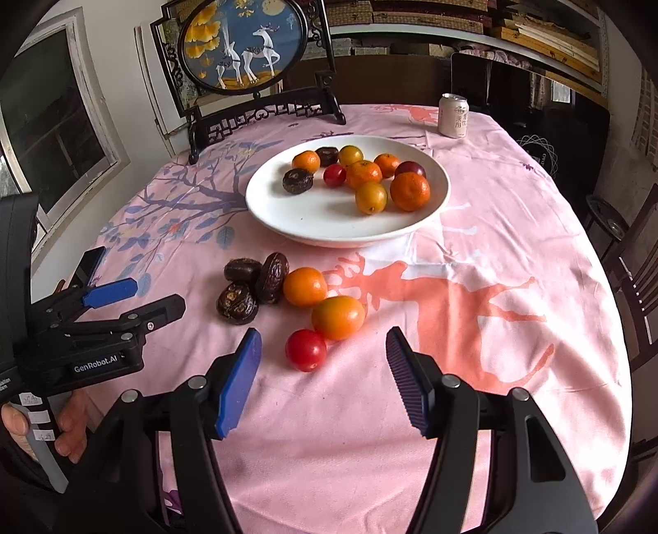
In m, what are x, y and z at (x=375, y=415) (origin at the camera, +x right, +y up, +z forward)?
(0.035, -0.104, 0.156)

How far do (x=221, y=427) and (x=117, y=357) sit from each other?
79mm

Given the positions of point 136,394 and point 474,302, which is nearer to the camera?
point 136,394

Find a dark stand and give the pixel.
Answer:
[247,53]

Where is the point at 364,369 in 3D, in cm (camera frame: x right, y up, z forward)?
(3.0, -7.7, 18.0)

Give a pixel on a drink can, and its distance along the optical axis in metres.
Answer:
(452, 115), 0.394 metres

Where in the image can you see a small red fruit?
(306, 349)

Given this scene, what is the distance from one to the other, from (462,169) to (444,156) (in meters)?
0.041

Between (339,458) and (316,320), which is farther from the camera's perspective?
(316,320)

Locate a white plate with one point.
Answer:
(288, 213)

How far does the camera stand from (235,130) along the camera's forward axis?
0.606 meters

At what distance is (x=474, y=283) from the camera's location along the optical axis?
8.06 inches

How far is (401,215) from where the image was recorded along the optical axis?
0.909 ft

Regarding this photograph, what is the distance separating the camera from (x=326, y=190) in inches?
12.86

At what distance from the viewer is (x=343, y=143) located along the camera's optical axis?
14.99 inches

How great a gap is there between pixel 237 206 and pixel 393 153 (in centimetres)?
25.0

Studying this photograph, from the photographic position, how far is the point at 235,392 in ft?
0.264

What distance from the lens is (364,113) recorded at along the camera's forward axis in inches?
22.55

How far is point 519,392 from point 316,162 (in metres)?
0.345

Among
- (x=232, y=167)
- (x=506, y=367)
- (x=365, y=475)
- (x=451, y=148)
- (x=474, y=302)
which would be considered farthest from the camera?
(x=232, y=167)

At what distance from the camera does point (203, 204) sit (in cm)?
37.0
